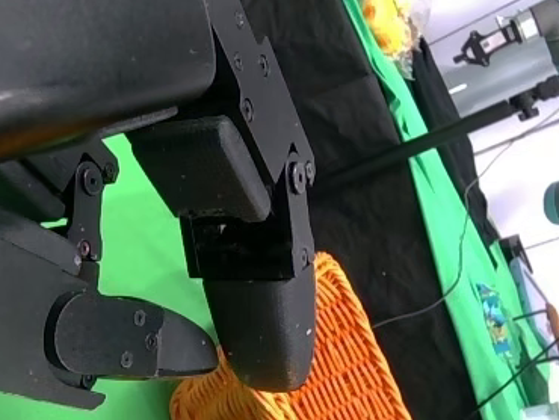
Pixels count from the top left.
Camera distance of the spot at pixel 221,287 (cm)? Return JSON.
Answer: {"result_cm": 15.0}
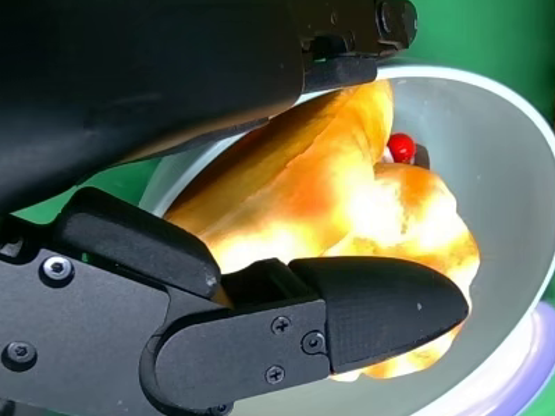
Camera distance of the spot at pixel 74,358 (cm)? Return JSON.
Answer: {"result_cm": 10.1}
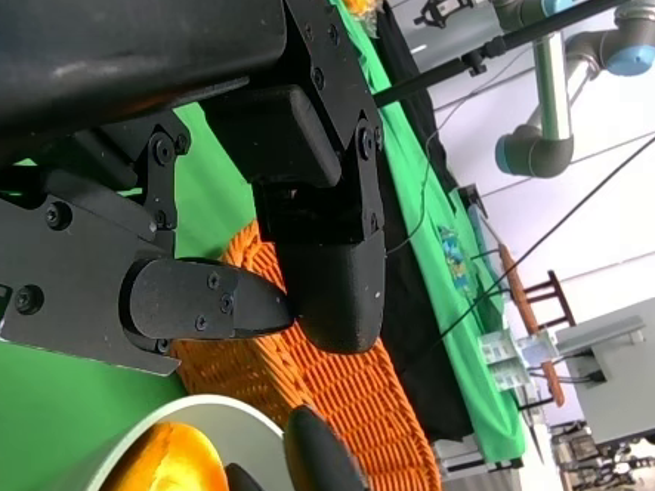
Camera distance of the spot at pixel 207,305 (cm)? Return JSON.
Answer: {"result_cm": 13.1}
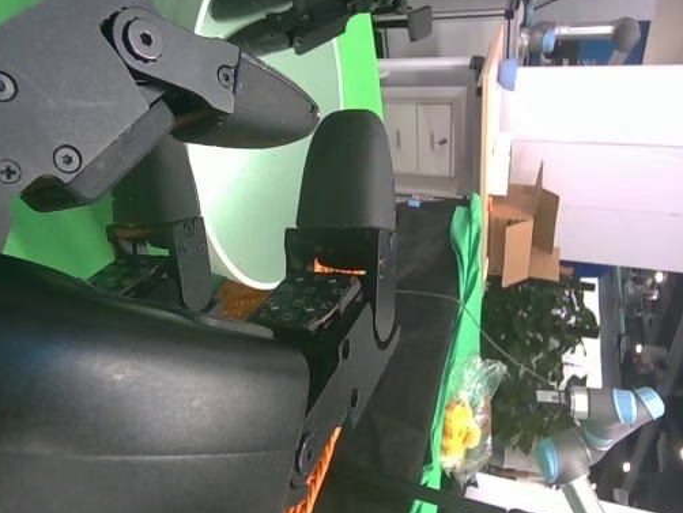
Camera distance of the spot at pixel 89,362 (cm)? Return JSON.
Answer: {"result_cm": 7.0}
